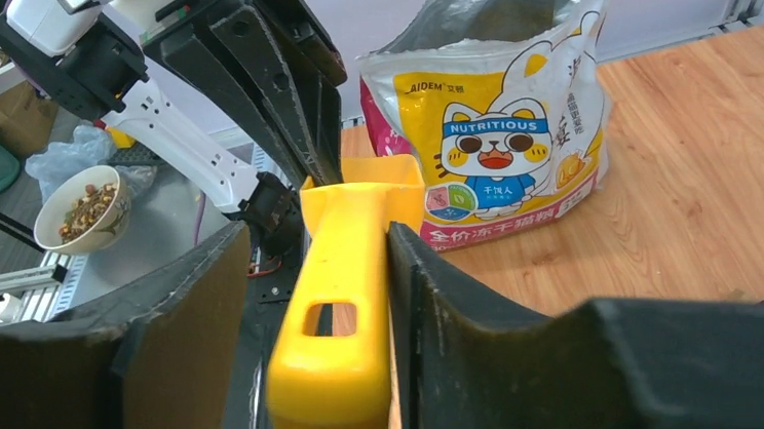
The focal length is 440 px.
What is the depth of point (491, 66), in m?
0.384
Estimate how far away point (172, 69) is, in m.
0.206
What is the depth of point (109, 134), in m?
0.933
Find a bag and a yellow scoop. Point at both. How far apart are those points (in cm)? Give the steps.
Bag: pixel (486, 92), depth ≈ 40.5 cm
Yellow scoop: pixel (329, 375), depth ≈ 7.7 cm
Offset in the image plane ≈ 18.5 cm
Depth offset = 40.5 − 7.7 = 32.8 cm
Total distance = √(offset in the image plane² + depth offset²) = √(18.5² + 32.8²) = 37.7 cm
